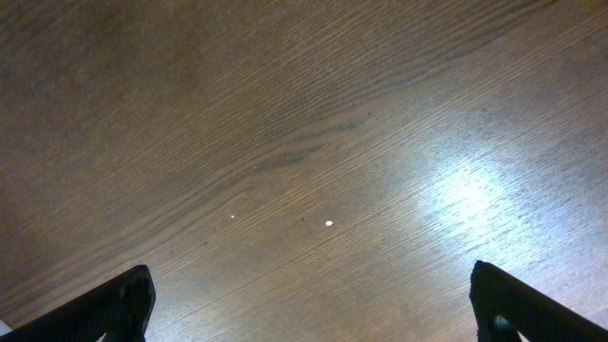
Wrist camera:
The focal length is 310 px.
Q: What's the camera's distance to the spot at pixel 578,58? No need to be exact.
A: 23 cm
Q: From this vantage point, how far off is the spot at pixel 324,79? No need to be exact.
A: 22 cm
Q: From the viewpoint of this shot, is the spot at pixel 81,305 under 10 cm away? Reply YES or NO.
A: YES
Q: Of the spot at pixel 40,287 and the spot at pixel 576,26, which sits deeper in the scene?
A: the spot at pixel 40,287
Q: How much distance separates the camera from the spot at pixel 295,164? No need to be exact.
A: 24 cm
Q: What's the distance from my viewpoint to the spot at pixel 52,268? No need to be exact.
A: 26 cm
Q: Based on this photo, what's the distance between the spot at pixel 578,58 and the spot at pixel 324,79? No need to be exact.
A: 19 cm
Q: How far do you reckon the spot at pixel 295,164 is from the spot at pixel 52,268? No need to be exact.
A: 23 cm
